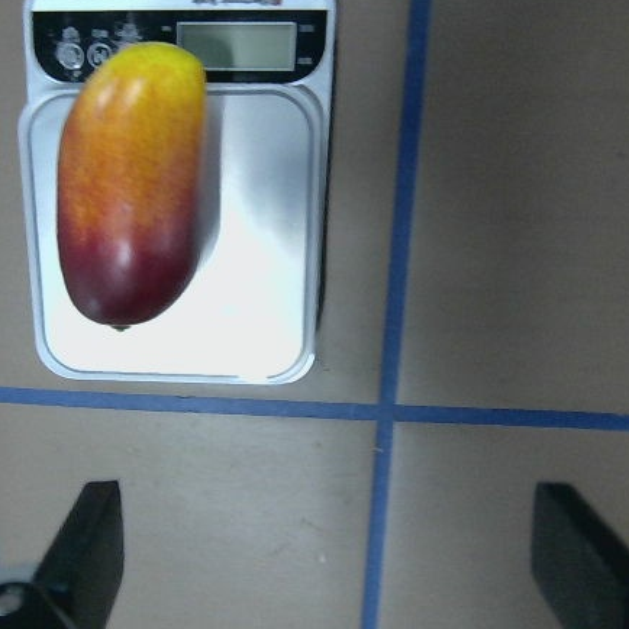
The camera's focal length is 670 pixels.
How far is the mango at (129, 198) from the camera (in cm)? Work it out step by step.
Actual size ~ 12.4 cm
Edge pixels: (125, 327), (135, 44)
Size in the image = sqrt((135 - 125)**2 + (327 - 44)**2) = 283 px
Depth = focal length * actual size / size in the image = 670 * 12.4 / 283 = 29.4 cm
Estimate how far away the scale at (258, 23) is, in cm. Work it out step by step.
Actual size ~ 15.6 cm
Edge pixels: (22, 168), (325, 176)
Size in the image = sqrt((325 - 22)**2 + (176 - 168)**2) = 303 px
Depth = focal length * actual size / size in the image = 670 * 15.6 / 303 = 34.5 cm
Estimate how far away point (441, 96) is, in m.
0.34
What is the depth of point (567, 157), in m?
0.34
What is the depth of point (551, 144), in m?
0.34
